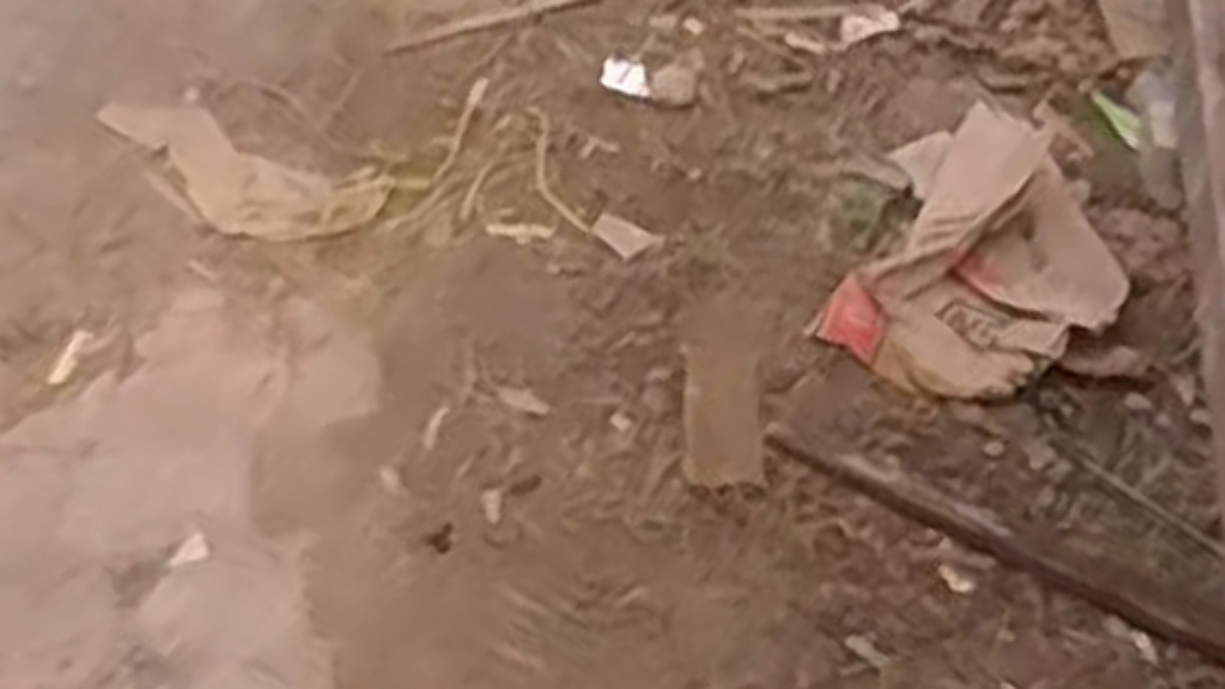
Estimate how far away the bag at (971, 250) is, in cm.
136.7
